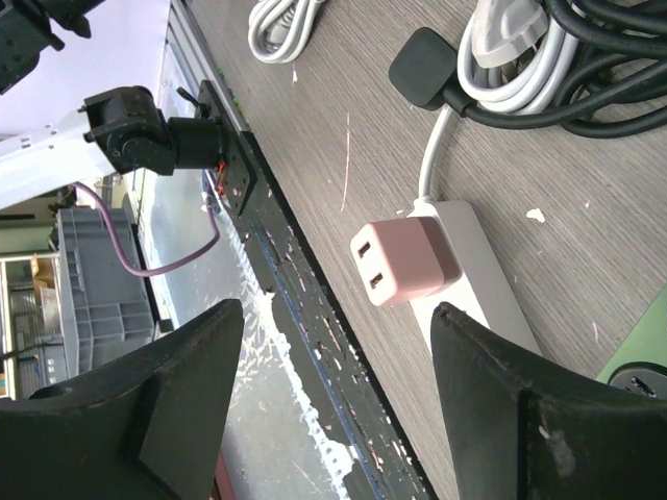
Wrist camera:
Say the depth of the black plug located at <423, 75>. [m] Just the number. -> 0.243
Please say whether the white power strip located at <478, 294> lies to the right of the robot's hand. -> yep
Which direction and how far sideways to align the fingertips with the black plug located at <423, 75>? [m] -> right 0.047
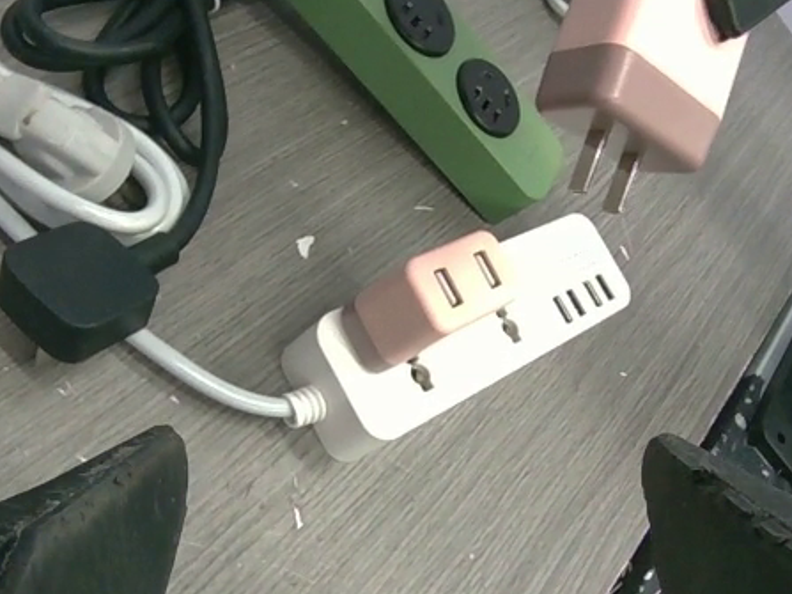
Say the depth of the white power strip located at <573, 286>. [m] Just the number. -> 0.327
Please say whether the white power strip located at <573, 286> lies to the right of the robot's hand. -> yep
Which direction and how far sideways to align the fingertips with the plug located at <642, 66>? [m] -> right 0.050
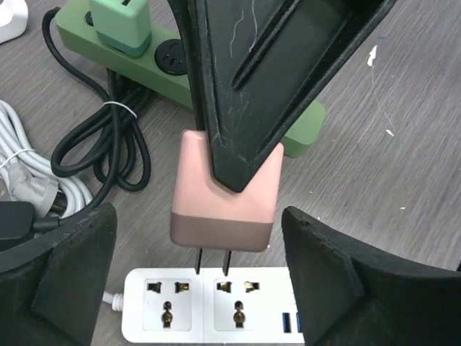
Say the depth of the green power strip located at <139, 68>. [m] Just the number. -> 0.265
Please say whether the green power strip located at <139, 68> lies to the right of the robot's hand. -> nope
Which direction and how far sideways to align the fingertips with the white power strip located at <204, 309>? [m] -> right 0.003
